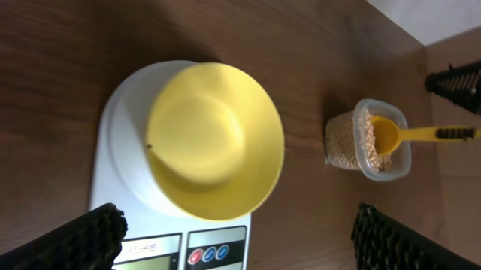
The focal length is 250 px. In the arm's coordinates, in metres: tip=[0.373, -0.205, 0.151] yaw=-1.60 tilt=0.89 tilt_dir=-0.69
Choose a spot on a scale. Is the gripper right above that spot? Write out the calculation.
Scale: at (170, 242)
Spot straight below the gripper: (143, 202)
Error right in the image: about 0.030 m
Error up in the image: about -0.036 m
Image right, in the arm's axes = (cos(yaw), sin(yaw)) = (cos(-1.60), sin(-1.60)) = (-0.029, -1.000)
Image up, in the arm's axes = (-sin(yaw), cos(yaw)) = (1.000, -0.029)
Move = error right * image right + error up * image up = 0.030 * (-0.029, -1.000) + (-0.036) * (1.000, -0.029) = (-0.037, -0.029) m
New position = tip + move = (0.373, -0.205) + (-0.037, -0.029) = (0.336, -0.234) m
Distance to move = sqrt((-0.037)^2 + (-0.029)^2) = 0.047 m
Lined up (within 0.02 m)? 0.047 >= 0.02, so no
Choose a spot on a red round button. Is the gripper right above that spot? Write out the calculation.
Red round button: at (196, 255)
Spot straight below the gripper: (143, 202)
Error right in the image: about 0.057 m
Error up in the image: about -0.051 m
Image right, in the arm's axes = (cos(yaw), sin(yaw)) = (cos(-1.60), sin(-1.60)) = (-0.029, -1.000)
Image up, in the arm's axes = (-sin(yaw), cos(yaw)) = (1.000, -0.029)
Move = error right * image right + error up * image up = 0.057 * (-0.029, -1.000) + (-0.051) * (1.000, -0.029) = (-0.053, -0.056) m
New position = tip + move = (0.373, -0.205) + (-0.053, -0.056) = (0.320, -0.261) m
Distance to move = sqrt((-0.053)^2 + (-0.056)^2) = 0.077 m
Lined up (within 0.02 m)? 0.077 >= 0.02, so no
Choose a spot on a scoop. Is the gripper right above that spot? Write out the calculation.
Scoop: at (389, 135)
Spot straight below the gripper: (143, 202)
Error right in the image: about 0.370 m
Error up in the image: about 0.098 m
Image right, in the arm's axes = (cos(yaw), sin(yaw)) = (cos(-1.60), sin(-1.60)) = (-0.029, -1.000)
Image up, in the arm's axes = (-sin(yaw), cos(yaw)) = (1.000, -0.029)
Move = error right * image right + error up * image up = 0.370 * (-0.029, -1.000) + 0.098 * (1.000, -0.029) = (0.087, -0.373) m
New position = tip + move = (0.373, -0.205) + (0.087, -0.373) = (0.460, -0.578) m
Distance to move = sqrt(0.087^2 + (-0.373)^2) = 0.383 m
Lined up (within 0.02 m)? 0.383 >= 0.02, so no
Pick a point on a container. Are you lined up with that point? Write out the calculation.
Container: at (346, 131)
Spot straight below the gripper: (143, 202)
Error right in the image: about 0.276 m
Error up in the image: about 0.094 m
Image right, in the arm's axes = (cos(yaw), sin(yaw)) = (cos(-1.60), sin(-1.60)) = (-0.029, -1.000)
Image up, in the arm's axes = (-sin(yaw), cos(yaw)) = (1.000, -0.029)
Move = error right * image right + error up * image up = 0.276 * (-0.029, -1.000) + 0.094 * (1.000, -0.029) = (0.086, -0.279) m
New position = tip + move = (0.373, -0.205) + (0.086, -0.279) = (0.459, -0.484) m
Distance to move = sqrt(0.086^2 + (-0.279)^2) = 0.292 m
Lined up (within 0.02 m)? 0.292 >= 0.02, so no
